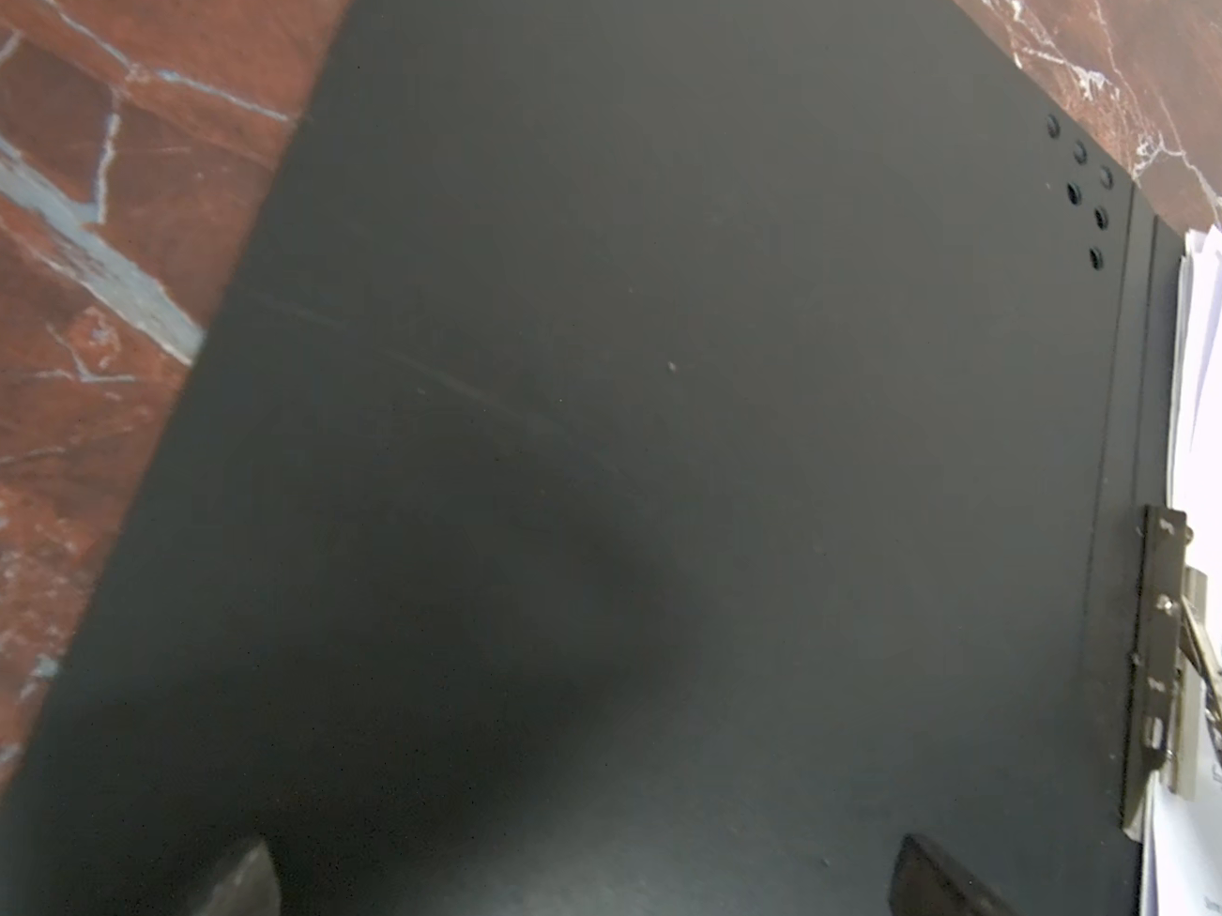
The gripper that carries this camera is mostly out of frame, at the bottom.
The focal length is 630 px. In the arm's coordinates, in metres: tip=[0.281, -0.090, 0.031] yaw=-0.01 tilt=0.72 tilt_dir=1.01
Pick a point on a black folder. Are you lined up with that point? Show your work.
Black folder: pixel (623, 577)
Where the gripper would land if lowered vertically: (521, 831)
Offset right in the picture ≈ 0.022 m
Offset up in the picture ≈ 0.043 m
Picture right, in the arm's axes = (cos(yaw), sin(yaw)) = (cos(-0.01), sin(-0.01)) = (1.000, -0.010)
Picture up, in the arm's axes = (-sin(yaw), cos(yaw)) = (0.010, 1.000)
Move = offset right × picture right + offset up × picture up = 0.022 × (1.000, -0.010) + 0.043 × (0.010, 1.000) = (0.022, 0.043) m
Target = tip + move = (0.281, -0.090) + (0.022, 0.043) = (0.303, -0.047) m
Length of the move = √(0.022² + 0.043²) = 0.048 m
Lined up (within 0.02 m)? 0.048 ≥ 0.02, so no
